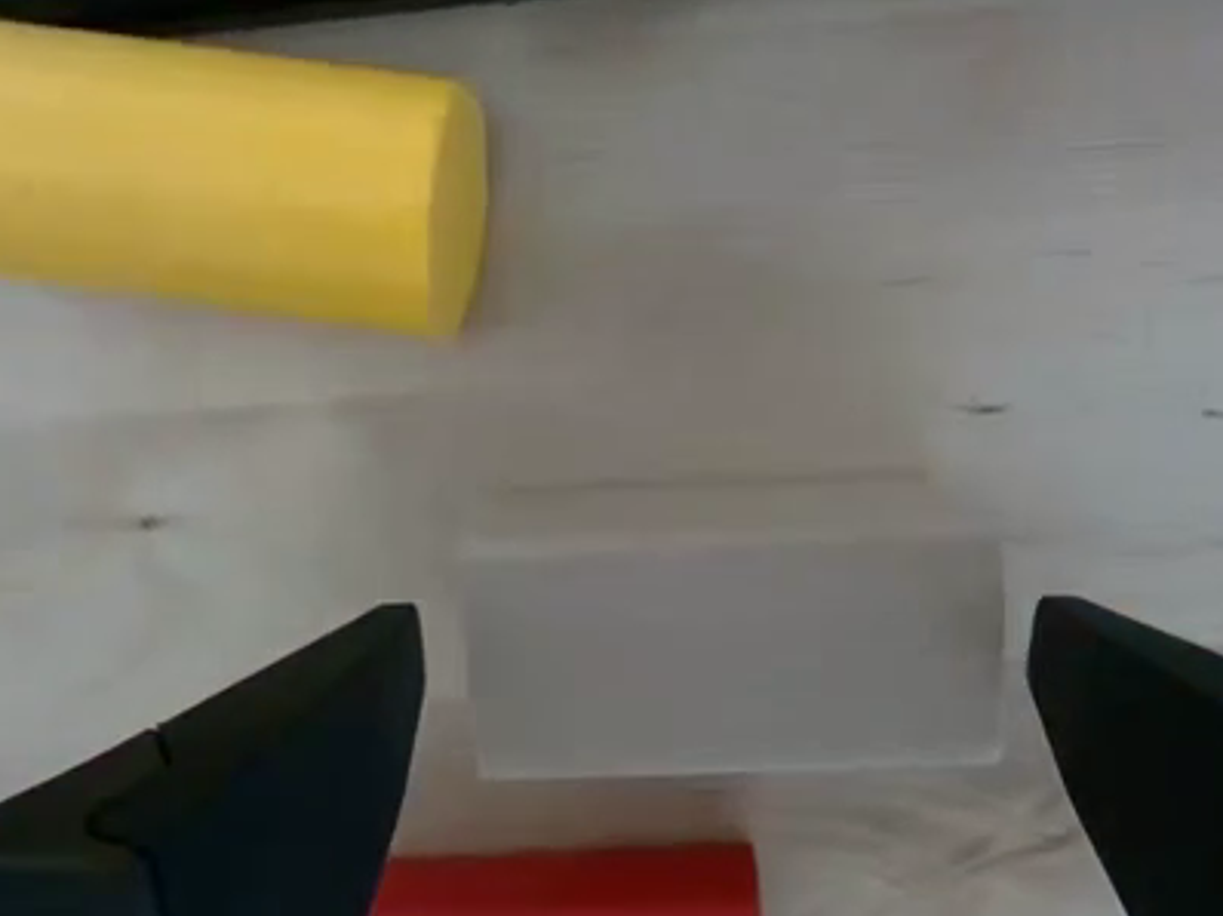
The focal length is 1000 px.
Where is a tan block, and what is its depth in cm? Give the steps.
Pixel: (732, 650)
Endpoints: (467, 640), (1004, 620)
Size in pixels = √((1004 - 467)² + (640 - 620)²) = 537 px
True size ≈ 6.5 cm
Distance from the camera = focal length · true size / size in pixels = 1000 · 6.5 / 537 = 12.1 cm
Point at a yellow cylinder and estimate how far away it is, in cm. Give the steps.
Pixel: (188, 173)
Endpoints: (166, 300), (199, 47)
Size in pixels = √((199 - 166)² + (300 - 47)²) = 255 px
True size ≈ 2.9 cm
Distance from the camera = focal length · true size / size in pixels = 1000 · 2.9 / 255 = 11.4 cm
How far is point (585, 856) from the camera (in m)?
0.151
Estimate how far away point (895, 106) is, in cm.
13.3
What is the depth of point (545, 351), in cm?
14.1
